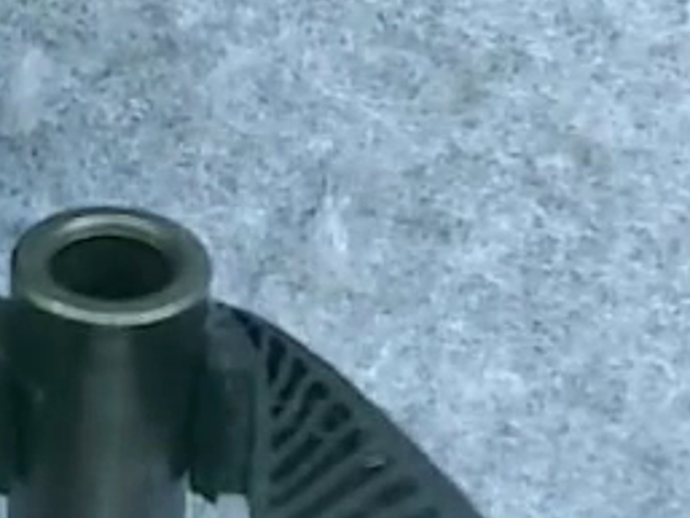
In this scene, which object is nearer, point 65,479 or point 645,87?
point 65,479

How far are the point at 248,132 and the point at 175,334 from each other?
0.050 meters

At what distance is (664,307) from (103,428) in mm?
79

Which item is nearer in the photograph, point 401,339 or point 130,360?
point 130,360

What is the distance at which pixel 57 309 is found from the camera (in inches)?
4.35

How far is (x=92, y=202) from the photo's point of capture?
0.517ft

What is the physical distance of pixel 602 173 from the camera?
0.527 feet

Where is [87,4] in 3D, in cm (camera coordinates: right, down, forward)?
(-3.4, -3.4, 15.7)

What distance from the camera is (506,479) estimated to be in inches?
6.35

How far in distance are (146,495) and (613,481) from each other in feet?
0.221

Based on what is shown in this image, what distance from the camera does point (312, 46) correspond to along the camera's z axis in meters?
0.158

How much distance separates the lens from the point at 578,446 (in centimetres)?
16.1

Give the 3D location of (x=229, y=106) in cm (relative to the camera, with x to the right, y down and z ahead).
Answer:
(-1.5, -2.0, 15.8)

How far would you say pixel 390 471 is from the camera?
10.7 cm

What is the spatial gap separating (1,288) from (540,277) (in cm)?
7.0

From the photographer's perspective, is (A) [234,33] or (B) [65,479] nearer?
(B) [65,479]

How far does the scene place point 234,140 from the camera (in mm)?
158
